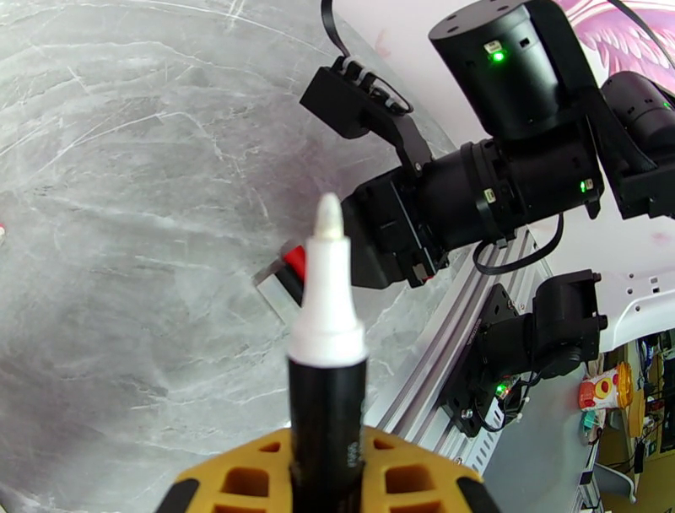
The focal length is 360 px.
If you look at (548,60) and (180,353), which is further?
(180,353)

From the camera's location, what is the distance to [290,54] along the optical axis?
36.1cm

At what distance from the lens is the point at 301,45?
380 millimetres

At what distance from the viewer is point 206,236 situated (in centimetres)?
23.7

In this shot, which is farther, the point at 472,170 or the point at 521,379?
the point at 521,379

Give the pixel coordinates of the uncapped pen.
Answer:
(327, 337)

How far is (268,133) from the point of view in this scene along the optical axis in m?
0.300

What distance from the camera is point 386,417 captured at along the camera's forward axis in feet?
0.881

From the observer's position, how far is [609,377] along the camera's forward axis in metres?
0.467

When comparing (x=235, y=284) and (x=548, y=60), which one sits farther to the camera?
(x=235, y=284)

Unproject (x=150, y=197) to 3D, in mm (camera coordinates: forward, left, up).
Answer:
(221, 126, 48)

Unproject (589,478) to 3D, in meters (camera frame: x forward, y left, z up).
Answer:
(0.446, -0.526, -0.431)

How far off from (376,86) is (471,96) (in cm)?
7.6

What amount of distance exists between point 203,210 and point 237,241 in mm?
34

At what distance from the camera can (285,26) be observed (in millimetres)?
379

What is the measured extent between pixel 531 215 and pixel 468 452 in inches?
10.29

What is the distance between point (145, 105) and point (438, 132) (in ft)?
1.334

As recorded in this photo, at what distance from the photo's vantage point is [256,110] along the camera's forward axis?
11.85 inches
